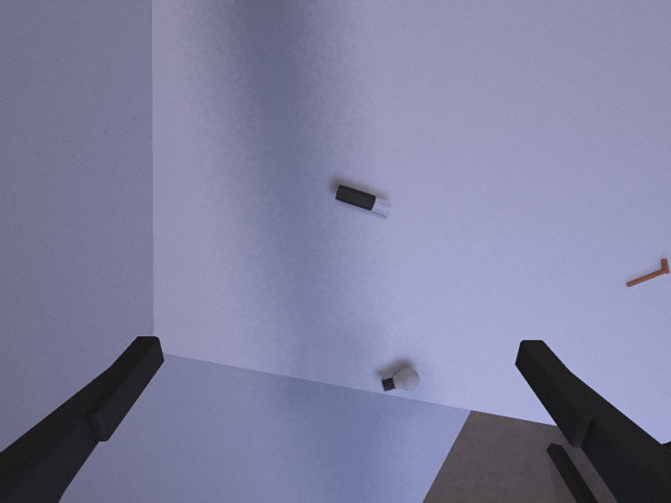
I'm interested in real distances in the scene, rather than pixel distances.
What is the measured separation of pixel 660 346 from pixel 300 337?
38.6 cm

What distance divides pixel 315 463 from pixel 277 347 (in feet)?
0.633

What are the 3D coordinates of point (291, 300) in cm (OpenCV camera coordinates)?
(-4.7, 5.1, 35.9)

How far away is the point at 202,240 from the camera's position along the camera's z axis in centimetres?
33.7

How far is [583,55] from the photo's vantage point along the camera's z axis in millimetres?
265

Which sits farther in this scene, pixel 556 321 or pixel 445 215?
pixel 556 321

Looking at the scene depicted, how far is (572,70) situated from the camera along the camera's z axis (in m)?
0.269

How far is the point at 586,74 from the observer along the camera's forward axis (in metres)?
0.270

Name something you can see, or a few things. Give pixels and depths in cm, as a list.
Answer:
- bulb (402, 380): 37.1 cm
- plug (362, 199): 30.3 cm
- hex key (651, 275): 33.0 cm

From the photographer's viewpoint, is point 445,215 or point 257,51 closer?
point 257,51

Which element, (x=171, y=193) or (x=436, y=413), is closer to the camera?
(x=171, y=193)

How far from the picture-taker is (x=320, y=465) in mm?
457

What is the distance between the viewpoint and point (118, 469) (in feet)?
1.557

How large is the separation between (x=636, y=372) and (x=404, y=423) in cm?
26.4

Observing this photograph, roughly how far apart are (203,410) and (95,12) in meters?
0.416

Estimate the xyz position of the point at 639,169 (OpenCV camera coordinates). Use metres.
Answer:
(0.264, -0.071, 0.296)

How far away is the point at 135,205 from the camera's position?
325 millimetres

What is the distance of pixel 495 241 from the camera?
12.85 inches
